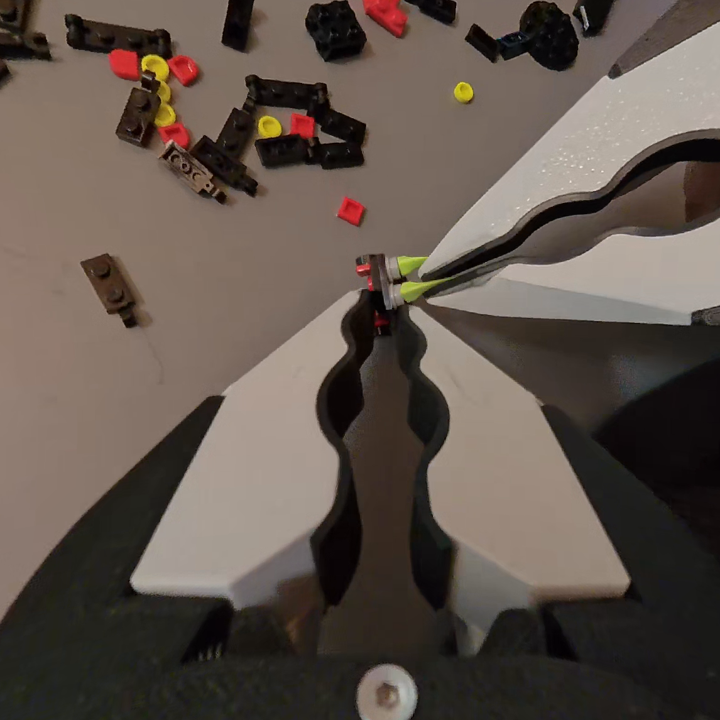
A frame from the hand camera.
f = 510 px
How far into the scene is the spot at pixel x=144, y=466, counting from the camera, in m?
I'd say 0.084 m.
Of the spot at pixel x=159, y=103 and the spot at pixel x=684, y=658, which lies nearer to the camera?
That would be the spot at pixel x=684, y=658.
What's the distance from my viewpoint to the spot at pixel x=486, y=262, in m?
0.134 m or so.
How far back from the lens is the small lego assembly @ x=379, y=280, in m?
It's 0.144 m away.
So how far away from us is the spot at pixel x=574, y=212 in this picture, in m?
I'd say 0.125 m.
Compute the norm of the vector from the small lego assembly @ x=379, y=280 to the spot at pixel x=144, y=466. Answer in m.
Just about 0.083 m.
